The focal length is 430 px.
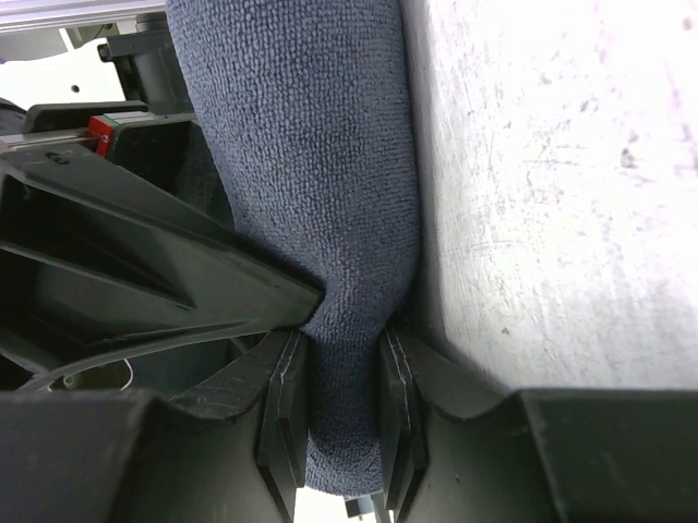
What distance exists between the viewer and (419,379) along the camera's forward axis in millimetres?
84

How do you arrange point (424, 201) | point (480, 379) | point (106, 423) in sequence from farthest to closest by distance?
point (424, 201), point (480, 379), point (106, 423)

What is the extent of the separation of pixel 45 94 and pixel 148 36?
109mm

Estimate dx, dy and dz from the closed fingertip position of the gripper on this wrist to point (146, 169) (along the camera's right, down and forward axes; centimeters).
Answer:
(-7.3, -5.3, 1.3)

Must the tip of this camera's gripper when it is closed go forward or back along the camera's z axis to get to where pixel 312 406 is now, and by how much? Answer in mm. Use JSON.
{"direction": "back", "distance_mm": 28}

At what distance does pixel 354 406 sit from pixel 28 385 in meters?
0.093

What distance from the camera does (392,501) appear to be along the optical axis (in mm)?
99

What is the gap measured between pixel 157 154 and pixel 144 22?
268 mm

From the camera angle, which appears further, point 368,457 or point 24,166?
point 368,457

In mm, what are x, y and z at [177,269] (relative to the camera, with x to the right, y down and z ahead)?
(-44, 2, 111)

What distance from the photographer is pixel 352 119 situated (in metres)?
0.098

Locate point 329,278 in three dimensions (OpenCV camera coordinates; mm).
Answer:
(-4, 5, 110)

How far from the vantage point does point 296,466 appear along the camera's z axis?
0.307ft

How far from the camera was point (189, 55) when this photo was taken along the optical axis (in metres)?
0.099

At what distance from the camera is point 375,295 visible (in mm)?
112

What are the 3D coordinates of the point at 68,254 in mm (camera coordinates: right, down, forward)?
(-70, -1, 107)

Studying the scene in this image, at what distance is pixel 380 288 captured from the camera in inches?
4.40

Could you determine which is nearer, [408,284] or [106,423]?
[106,423]

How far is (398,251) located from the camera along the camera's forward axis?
111 mm

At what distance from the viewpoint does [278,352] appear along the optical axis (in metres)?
0.101

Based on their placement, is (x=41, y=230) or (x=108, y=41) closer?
(x=41, y=230)

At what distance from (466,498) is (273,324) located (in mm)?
73

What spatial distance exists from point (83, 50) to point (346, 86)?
1.196 feet

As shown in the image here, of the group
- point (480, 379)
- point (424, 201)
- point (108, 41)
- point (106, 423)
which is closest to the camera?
point (106, 423)

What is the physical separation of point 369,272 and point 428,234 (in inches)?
0.74

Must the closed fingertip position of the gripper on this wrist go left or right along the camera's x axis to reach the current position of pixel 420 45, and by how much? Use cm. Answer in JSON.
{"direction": "right", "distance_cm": 2.0}

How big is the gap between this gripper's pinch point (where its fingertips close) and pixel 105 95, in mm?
341
